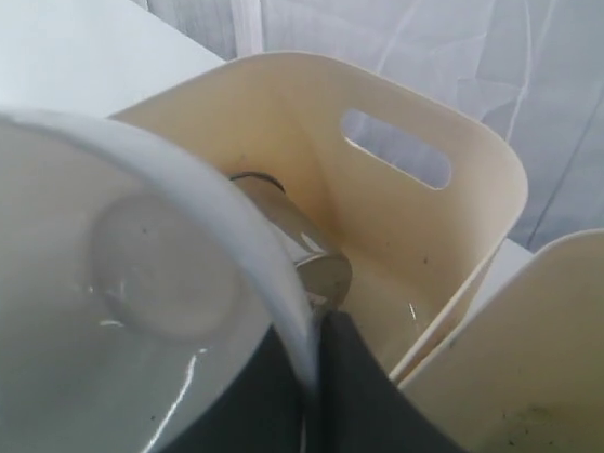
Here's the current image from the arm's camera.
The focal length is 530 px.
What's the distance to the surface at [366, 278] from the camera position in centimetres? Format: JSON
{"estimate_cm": 34.5}
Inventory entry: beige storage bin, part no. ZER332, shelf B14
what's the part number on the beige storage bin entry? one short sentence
The part number is ZER332.
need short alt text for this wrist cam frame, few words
White bowl beside beige bins
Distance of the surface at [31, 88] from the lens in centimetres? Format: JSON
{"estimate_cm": 54.2}
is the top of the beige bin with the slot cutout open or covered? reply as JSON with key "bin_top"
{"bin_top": "open"}
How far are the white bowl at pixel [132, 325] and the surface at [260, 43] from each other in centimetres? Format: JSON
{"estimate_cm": 50.6}
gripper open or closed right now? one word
Closed
